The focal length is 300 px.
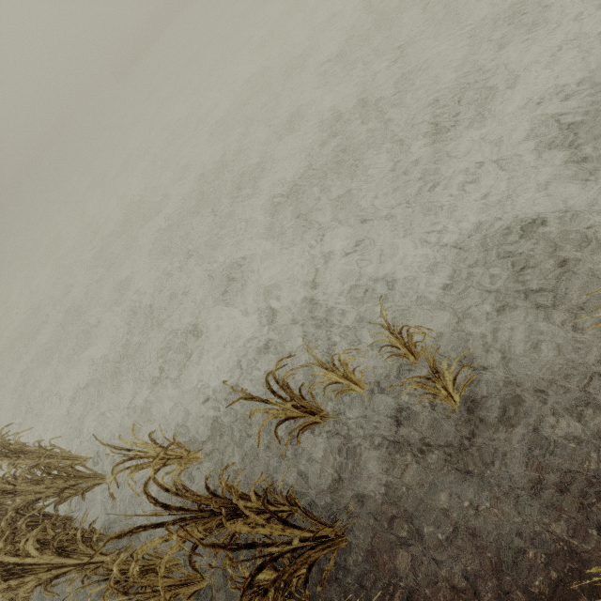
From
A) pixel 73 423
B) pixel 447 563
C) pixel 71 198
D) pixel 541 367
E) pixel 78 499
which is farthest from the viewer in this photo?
pixel 71 198

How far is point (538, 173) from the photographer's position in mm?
3996

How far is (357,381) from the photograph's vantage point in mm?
3654

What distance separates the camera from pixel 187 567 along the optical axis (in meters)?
4.08

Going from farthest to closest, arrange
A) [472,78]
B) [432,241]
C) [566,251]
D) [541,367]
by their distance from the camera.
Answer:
1. [472,78]
2. [432,241]
3. [566,251]
4. [541,367]

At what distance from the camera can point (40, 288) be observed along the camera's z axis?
1566cm

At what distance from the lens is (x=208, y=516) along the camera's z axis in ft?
10.5

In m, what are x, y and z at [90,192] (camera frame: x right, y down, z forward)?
(-14.73, -7.55, 21.09)

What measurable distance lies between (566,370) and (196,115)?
17.1 m

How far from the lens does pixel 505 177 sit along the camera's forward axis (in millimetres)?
4230

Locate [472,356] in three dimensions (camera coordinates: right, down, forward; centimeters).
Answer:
(196, 63, 341)

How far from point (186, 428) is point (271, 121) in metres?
8.97

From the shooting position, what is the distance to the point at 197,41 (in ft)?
84.4

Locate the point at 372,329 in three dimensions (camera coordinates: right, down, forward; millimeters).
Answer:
(1018, 406, 4258)

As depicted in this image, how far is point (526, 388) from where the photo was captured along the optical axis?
300 cm

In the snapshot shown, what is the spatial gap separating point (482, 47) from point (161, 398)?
30.4ft

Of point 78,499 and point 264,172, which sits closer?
point 78,499

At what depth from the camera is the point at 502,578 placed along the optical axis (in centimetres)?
249

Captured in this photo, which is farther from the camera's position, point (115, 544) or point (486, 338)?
point (115, 544)

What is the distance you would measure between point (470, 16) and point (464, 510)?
8.95 metres

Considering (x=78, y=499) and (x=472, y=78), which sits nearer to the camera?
(x=472, y=78)
